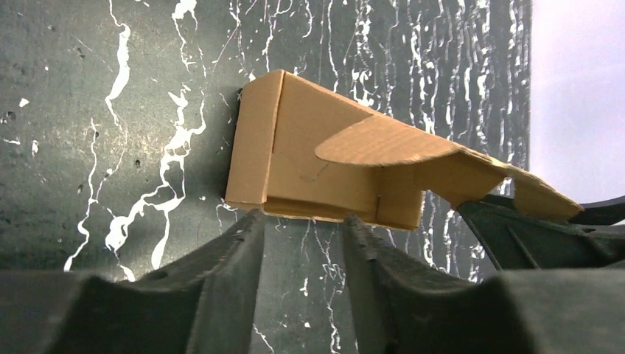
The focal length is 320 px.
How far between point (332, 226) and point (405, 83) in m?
0.204

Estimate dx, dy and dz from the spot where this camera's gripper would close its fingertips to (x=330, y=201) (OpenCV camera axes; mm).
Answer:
(24, 2, 147)

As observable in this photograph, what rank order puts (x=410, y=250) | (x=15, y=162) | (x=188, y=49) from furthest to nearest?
(x=410, y=250)
(x=188, y=49)
(x=15, y=162)

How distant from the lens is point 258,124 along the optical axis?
21.8 centimetres

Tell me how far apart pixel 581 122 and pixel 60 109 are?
0.840m

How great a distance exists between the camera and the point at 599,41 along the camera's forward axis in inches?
24.74

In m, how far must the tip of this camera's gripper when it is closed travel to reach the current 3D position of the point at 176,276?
0.079

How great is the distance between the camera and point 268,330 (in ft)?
0.859

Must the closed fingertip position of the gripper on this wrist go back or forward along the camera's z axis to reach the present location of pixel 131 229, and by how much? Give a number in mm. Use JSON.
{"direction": "forward", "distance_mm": 50}

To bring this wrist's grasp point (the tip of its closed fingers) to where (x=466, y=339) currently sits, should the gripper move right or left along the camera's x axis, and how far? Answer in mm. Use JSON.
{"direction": "right", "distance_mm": 25}

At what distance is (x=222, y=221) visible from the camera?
0.782 feet

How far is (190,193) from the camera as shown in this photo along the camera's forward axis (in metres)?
0.223

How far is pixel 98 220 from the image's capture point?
0.188 metres

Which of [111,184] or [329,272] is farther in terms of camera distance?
[329,272]

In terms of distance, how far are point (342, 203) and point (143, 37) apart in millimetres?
206

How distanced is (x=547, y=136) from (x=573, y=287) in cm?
81.9

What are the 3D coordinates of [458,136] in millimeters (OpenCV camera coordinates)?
(225, -64, 471)

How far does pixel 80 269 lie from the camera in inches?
7.19

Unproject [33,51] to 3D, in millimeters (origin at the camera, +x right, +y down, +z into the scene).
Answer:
(-148, -70, 170)

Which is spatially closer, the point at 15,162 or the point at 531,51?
the point at 15,162

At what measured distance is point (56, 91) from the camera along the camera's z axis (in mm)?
176

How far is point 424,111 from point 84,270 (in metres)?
0.390

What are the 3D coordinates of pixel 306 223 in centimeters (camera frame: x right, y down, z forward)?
(0.0, 3.9, 28.8)

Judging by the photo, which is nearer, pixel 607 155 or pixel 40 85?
pixel 40 85

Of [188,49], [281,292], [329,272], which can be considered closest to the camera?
[188,49]

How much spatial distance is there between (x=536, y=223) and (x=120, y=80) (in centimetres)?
29.7

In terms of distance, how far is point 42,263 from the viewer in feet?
0.564
